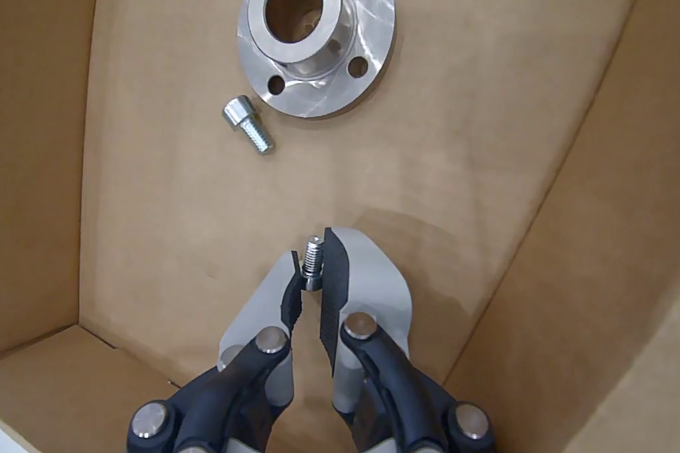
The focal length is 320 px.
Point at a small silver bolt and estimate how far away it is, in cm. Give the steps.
Location: (311, 263)
Opposite edges: (310, 291), (313, 236)
Apparent span = √((313 - 310)² + (291 - 236)²) = 55 px
Actual span ≈ 2.0 cm
Distance = focal length × actual span / apparent span = 320 × 2.0 / 55 = 11.6 cm
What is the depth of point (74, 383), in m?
0.15
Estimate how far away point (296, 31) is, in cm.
10.8
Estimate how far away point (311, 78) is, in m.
0.10
